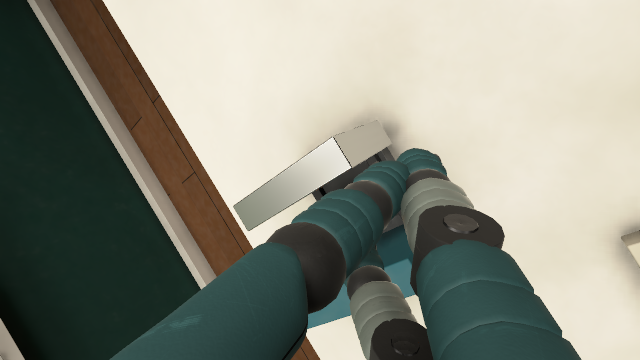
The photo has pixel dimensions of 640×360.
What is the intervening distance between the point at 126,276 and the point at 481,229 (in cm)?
202.2

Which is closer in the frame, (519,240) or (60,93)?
(519,240)

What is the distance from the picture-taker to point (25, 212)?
5.152 feet

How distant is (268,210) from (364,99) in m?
0.226

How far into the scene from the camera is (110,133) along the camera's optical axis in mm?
2002

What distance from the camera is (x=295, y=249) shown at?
0.068 meters

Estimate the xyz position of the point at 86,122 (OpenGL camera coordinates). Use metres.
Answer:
(-1.328, 0.327, -1.978)

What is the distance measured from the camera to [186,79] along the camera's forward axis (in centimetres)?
67.7

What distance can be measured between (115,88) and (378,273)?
91.19 inches

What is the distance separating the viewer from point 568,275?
1.508 feet

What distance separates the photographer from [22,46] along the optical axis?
190.9cm

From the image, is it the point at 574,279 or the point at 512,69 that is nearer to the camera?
the point at 512,69

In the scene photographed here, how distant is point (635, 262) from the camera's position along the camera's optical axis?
1.385ft

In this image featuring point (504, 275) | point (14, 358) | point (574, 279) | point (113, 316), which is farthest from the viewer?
point (113, 316)

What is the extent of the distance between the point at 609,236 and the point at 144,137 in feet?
6.952

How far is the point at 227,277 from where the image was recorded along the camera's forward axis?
6.0 centimetres

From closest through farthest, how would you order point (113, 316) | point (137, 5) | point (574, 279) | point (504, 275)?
point (504, 275) → point (574, 279) → point (137, 5) → point (113, 316)

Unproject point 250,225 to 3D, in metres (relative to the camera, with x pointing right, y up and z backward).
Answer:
(-0.091, -0.059, -0.453)

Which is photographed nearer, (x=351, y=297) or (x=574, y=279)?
(x=351, y=297)

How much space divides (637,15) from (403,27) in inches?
9.72

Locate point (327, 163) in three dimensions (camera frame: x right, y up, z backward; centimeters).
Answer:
(0.8, 1.8, -37.6)

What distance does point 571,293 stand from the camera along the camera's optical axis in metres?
0.464
